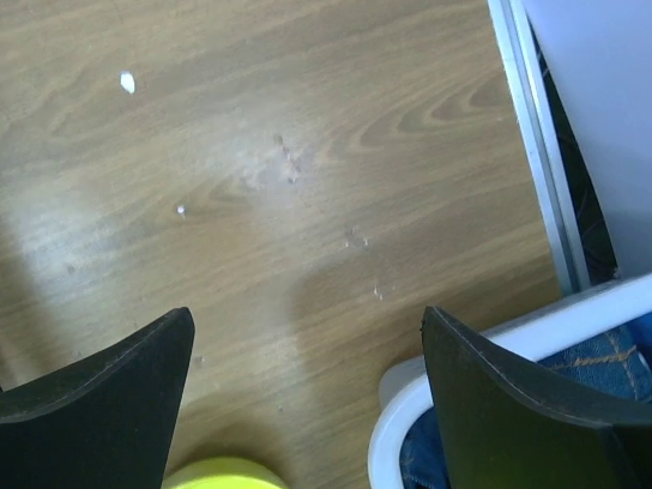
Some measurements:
What distance is point (224, 337) from the camera at (m)? Format: JSON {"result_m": 0.282}
More than 0.1 metres between the camera and point (62, 43)? Format: JSON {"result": true}
Is point (363, 361) less than 0.1 metres away from where the picture was taken? Format: JSON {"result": false}
